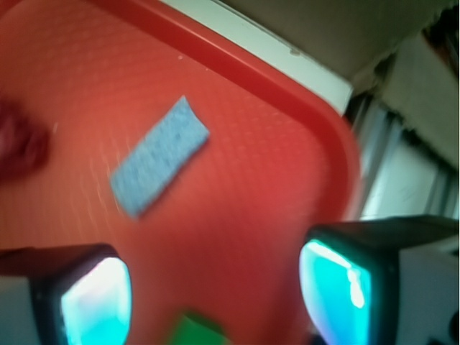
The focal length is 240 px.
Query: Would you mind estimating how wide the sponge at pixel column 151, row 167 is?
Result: 2.7 centimeters
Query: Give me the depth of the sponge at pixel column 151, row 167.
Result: 13.3 centimeters
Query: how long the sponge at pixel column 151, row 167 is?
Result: 6.6 centimeters
